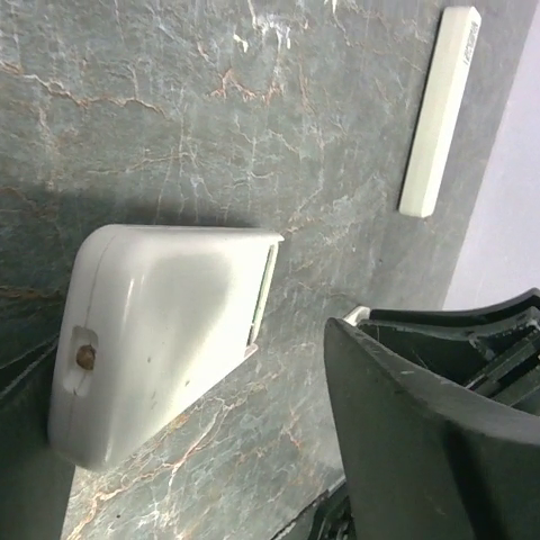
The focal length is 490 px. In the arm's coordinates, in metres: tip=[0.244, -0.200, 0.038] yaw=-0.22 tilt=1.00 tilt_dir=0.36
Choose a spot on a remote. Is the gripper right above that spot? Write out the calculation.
Remote: pixel (163, 326)
Spot straight below the gripper: (206, 331)
Offset right in the picture: about -0.027 m
Offset up in the picture: about 0.017 m
Picture right, in the arm's axes = (cos(yaw), sin(yaw)) = (cos(-0.22), sin(-0.22)) = (0.976, -0.218)
Picture up, in the arm's axes = (-sin(yaw), cos(yaw)) = (0.218, 0.976)
Move = offset right * picture right + offset up * picture up = -0.027 * (0.976, -0.218) + 0.017 * (0.218, 0.976) = (-0.023, 0.022) m
New position = tip + move = (0.244, -0.200) + (-0.023, 0.022) = (0.221, -0.178) m
Length of the move = sqrt((-0.023)^2 + 0.022^2) = 0.032 m
Lined up (within 0.02 m)? 0.032 >= 0.02, so no
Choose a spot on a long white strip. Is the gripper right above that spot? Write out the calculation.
Long white strip: pixel (438, 114)
Spot straight below the gripper: (206, 331)
Offset right in the picture: about 0.292 m
Offset up in the picture: about 0.042 m
Picture right, in the arm's axes = (cos(yaw), sin(yaw)) = (cos(-0.22), sin(-0.22)) = (0.976, -0.218)
Picture up, in the arm's axes = (-sin(yaw), cos(yaw)) = (0.218, 0.976)
Move = offset right * picture right + offset up * picture up = 0.292 * (0.976, -0.218) + 0.042 * (0.218, 0.976) = (0.294, -0.023) m
New position = tip + move = (0.244, -0.200) + (0.294, -0.023) = (0.538, -0.223) m
Length of the move = sqrt(0.294^2 + (-0.023)^2) = 0.295 m
Lined up (within 0.02 m)? 0.295 >= 0.02, so no
